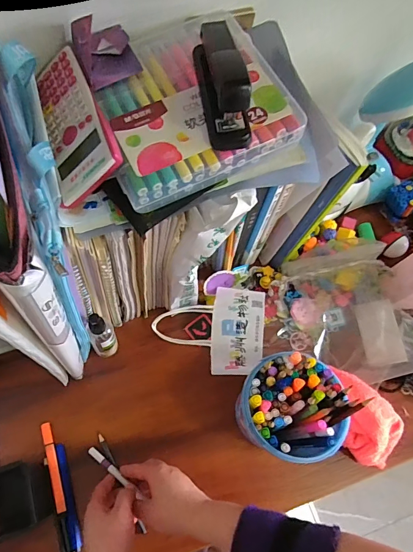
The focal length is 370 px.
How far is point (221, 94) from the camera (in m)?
0.321
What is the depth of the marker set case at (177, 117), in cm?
37.9
